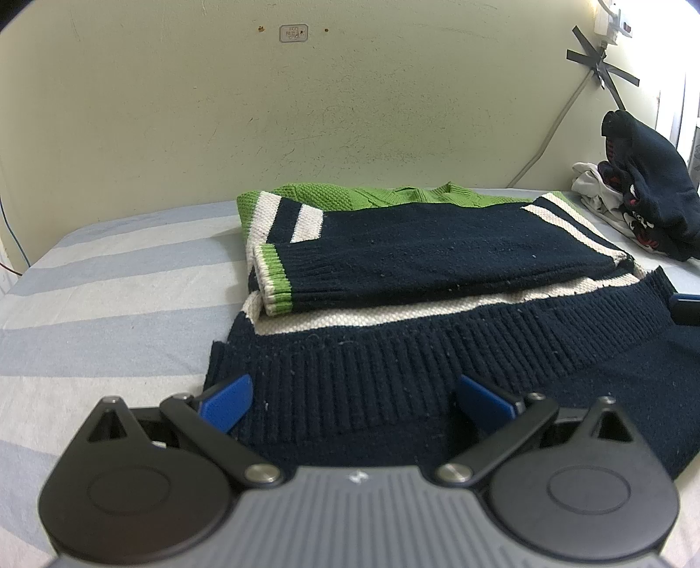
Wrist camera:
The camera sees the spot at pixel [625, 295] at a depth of 0.194 m.
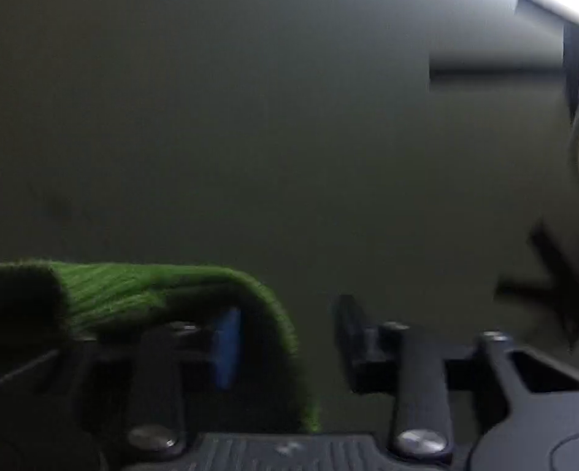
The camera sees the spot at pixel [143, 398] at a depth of 0.069 m.
